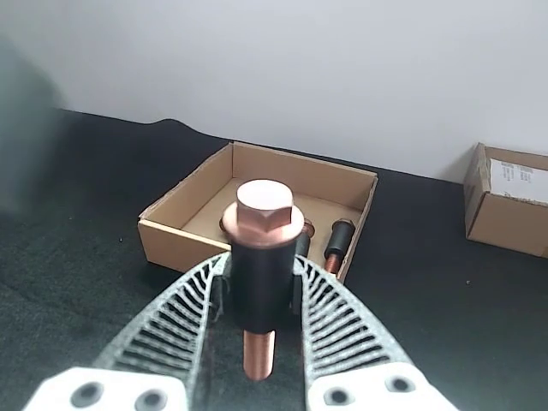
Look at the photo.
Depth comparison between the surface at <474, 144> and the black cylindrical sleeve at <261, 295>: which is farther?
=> surface at <474, 144>
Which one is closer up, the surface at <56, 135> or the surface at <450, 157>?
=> surface at <450, 157>
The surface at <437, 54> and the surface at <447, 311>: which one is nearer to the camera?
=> surface at <447, 311>
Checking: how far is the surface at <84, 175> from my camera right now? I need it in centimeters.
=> 42.2
